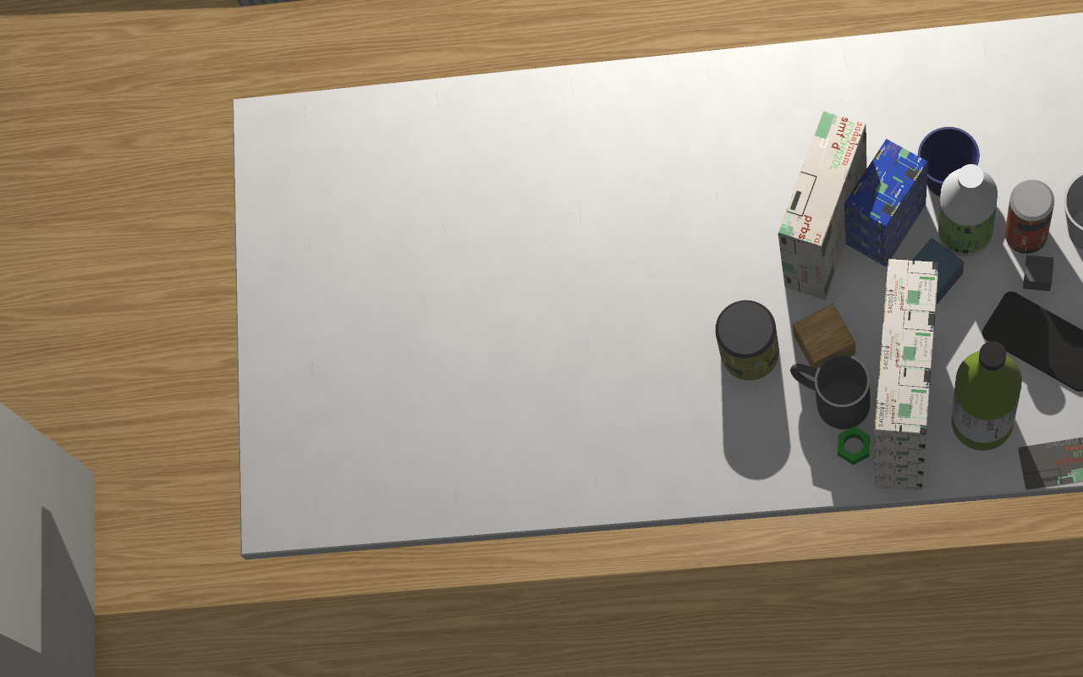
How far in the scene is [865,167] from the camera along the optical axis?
307.1cm

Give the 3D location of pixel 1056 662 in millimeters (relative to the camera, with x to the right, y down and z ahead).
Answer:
(810, 509, 3876)

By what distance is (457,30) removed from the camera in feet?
14.165

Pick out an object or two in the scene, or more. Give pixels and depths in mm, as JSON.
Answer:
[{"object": "nut", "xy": [854, 434], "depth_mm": 3039}, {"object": "box", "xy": [886, 202], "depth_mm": 2971}]

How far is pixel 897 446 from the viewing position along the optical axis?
2820mm

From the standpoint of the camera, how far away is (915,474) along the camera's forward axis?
9.655 feet

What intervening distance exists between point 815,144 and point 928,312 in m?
0.278

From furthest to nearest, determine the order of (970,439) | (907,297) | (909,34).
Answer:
(909,34)
(970,439)
(907,297)

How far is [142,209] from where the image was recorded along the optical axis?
4.301 metres

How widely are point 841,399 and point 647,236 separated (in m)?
0.330

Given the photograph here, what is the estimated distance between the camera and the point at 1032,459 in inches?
118.84

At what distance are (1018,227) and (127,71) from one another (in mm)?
1933

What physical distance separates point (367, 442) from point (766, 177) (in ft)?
2.016

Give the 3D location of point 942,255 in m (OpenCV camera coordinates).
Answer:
(0.497, -0.102, 3.054)

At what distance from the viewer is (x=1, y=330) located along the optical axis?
4.272 m

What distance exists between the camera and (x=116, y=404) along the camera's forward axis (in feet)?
13.798

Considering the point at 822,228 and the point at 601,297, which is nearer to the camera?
the point at 822,228

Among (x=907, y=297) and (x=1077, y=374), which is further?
(x=1077, y=374)
